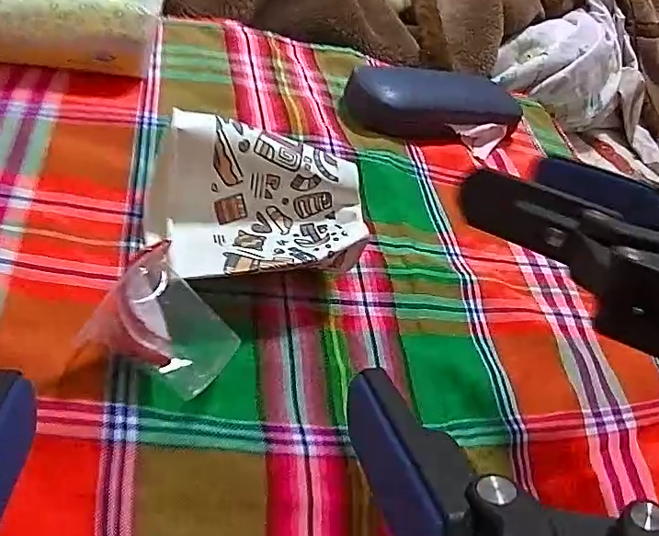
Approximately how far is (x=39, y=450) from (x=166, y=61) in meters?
0.240

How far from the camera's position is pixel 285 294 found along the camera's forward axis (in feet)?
0.741

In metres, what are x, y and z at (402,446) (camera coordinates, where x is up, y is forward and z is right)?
(-0.031, 0.095, 0.014)

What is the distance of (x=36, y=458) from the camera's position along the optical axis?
14.3 centimetres

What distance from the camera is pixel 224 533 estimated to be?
0.154m

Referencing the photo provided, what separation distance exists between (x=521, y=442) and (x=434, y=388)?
1.84 inches

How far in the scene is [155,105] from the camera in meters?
0.275

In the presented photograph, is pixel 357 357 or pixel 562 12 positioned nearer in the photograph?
pixel 357 357

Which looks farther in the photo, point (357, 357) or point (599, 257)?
point (357, 357)

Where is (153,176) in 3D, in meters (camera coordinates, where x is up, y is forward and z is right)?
(0.037, 0.220, -0.071)

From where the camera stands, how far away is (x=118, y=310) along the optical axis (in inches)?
6.03

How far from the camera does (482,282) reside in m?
0.278

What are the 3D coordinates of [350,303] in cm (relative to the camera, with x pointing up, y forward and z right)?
(-1.5, 23.5, 0.9)

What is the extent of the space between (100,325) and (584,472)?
210mm

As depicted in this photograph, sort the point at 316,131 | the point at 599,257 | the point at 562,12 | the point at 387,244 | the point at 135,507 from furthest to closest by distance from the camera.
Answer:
the point at 562,12 → the point at 316,131 → the point at 387,244 → the point at 135,507 → the point at 599,257

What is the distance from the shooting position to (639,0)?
2.790 ft

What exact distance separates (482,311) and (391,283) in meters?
0.050

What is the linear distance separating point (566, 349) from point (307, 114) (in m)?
0.190

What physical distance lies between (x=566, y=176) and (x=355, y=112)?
162 millimetres

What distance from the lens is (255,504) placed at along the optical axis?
0.164 m

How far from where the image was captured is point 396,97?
1.070 ft

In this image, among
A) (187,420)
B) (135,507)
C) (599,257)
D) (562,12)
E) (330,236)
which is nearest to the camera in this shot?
(599,257)
